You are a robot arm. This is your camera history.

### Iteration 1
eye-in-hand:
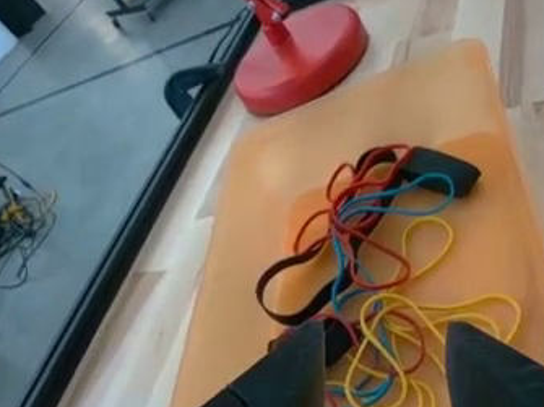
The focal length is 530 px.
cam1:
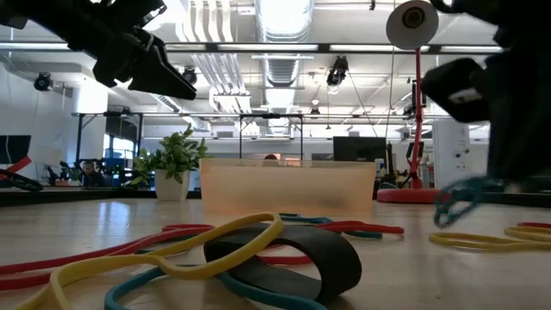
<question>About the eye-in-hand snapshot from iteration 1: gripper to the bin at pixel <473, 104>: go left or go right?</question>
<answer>Looks like right.</answer>

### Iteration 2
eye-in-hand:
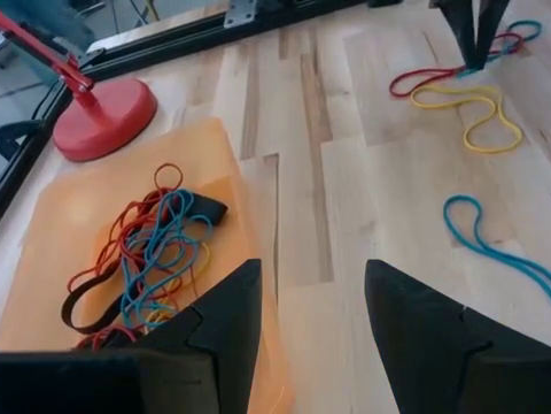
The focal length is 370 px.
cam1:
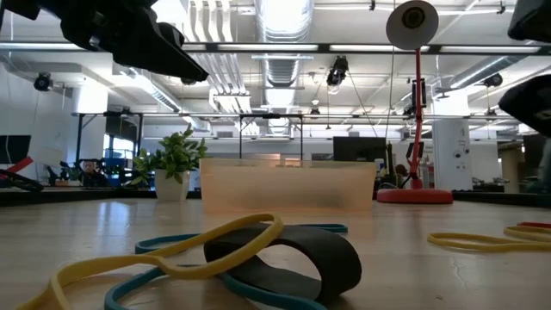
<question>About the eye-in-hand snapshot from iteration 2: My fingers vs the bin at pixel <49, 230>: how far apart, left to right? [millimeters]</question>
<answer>230 mm to the left, more or less.</answer>
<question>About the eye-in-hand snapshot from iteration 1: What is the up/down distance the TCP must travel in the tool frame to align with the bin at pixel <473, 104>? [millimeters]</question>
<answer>That's 26 mm up, gripper frame.</answer>
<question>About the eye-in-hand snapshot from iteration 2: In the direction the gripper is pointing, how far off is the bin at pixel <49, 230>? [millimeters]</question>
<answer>The bin at pixel <49, 230> is 225 mm ahead.</answer>
